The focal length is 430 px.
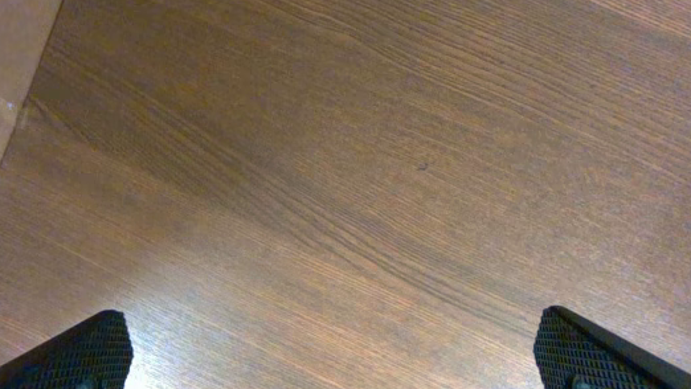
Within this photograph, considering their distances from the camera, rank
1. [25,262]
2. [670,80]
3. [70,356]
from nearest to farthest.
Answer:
[70,356], [670,80], [25,262]

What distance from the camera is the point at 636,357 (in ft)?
0.230

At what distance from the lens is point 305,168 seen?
368 mm

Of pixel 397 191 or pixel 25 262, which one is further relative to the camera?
pixel 25 262

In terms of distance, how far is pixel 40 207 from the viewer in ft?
1.282

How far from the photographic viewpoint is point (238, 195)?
374 mm

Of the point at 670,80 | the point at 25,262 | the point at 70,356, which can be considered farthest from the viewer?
the point at 25,262

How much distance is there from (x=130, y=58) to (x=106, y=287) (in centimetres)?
20.9

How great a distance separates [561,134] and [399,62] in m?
0.144

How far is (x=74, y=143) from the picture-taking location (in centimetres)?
38.5

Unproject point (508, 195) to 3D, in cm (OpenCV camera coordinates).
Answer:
(13.4, 0.0, 35.5)

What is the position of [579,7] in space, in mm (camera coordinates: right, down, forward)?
(188, -151, 342)

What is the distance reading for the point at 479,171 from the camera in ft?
1.167

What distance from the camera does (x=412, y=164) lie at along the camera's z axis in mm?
360

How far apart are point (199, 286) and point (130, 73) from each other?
20.1 cm

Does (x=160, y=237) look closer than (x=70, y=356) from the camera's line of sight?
No

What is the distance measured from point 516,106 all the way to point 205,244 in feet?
0.948

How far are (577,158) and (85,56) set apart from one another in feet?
1.433

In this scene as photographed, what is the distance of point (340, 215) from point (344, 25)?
0.526 ft

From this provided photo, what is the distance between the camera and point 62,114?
1.261ft

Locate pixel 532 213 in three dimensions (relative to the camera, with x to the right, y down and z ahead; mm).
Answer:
(153, 15, 354)

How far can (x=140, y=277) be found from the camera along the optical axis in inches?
15.19

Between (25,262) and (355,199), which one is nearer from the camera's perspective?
(355,199)
